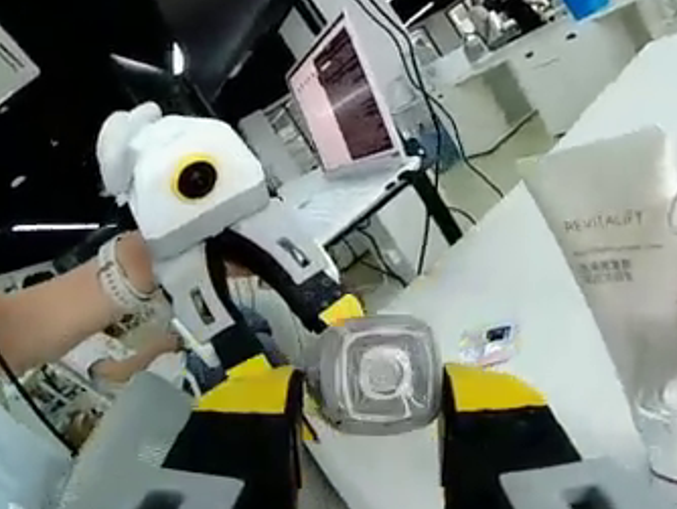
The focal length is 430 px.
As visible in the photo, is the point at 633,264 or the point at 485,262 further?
the point at 485,262

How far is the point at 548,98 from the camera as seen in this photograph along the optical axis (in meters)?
2.604

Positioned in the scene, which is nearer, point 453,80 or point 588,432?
point 588,432

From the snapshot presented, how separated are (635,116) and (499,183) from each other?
2366 mm

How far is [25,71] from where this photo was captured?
2.048 metres

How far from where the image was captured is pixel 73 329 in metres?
0.312

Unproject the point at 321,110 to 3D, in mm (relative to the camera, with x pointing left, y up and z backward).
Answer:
(34, 260, -746)

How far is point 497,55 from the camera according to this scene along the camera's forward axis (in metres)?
3.030

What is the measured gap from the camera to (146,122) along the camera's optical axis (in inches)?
8.56

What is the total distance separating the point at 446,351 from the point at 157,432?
0.270m

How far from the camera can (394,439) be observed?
334 millimetres

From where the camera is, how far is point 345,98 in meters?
0.637

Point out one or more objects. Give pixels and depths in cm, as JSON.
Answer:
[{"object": "tube", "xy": [613, 246], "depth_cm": 12.2}]

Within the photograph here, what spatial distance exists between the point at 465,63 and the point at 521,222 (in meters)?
3.477

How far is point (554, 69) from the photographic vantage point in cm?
238.6

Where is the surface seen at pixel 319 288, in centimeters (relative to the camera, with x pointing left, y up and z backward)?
(1.0, -1.8, -21.6)

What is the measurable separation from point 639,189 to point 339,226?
462 millimetres

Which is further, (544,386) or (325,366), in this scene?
(544,386)
